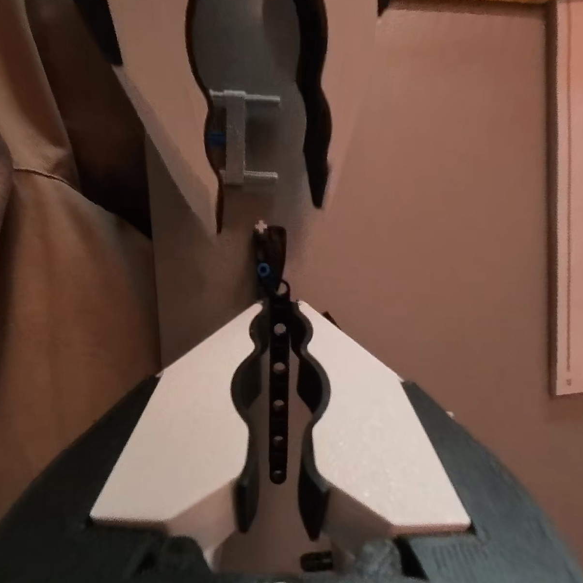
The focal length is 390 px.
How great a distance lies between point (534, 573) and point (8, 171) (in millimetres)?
243

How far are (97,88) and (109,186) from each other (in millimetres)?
54

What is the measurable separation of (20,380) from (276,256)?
0.539ft

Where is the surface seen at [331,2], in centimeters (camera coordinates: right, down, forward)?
(1.1, -8.1, 12.4)

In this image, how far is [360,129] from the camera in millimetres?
194

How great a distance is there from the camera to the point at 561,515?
0.687ft

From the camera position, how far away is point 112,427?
0.077m

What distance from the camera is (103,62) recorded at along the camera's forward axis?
0.236m

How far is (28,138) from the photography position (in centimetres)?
22.0

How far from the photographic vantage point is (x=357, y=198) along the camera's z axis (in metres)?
0.195

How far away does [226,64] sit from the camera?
0.188 meters

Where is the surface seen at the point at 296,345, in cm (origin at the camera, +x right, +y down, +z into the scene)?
(0.2, 1.9, 12.8)

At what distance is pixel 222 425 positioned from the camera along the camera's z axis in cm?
7.8

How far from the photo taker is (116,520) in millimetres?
59

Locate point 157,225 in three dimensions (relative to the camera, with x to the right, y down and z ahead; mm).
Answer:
(-63, -29, 189)
